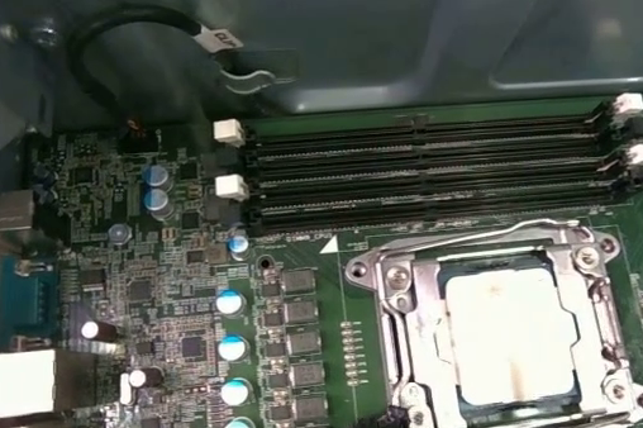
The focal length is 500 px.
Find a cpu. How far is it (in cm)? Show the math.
Position in the image: (508, 336)
Edges: (503, 269), (523, 401)
Size in the image = √((523 - 503)² + (401 - 269)²) = 134 px
True size ≈ 4.4 cm
Distance from the camera = focal length × true size / size in the image = 500 × 4.4 / 134 = 16.4 cm
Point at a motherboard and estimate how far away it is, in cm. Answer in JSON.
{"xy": [184, 318], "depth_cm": 17.2}
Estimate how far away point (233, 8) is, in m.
0.142
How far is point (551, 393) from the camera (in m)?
0.167
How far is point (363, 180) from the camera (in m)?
0.187
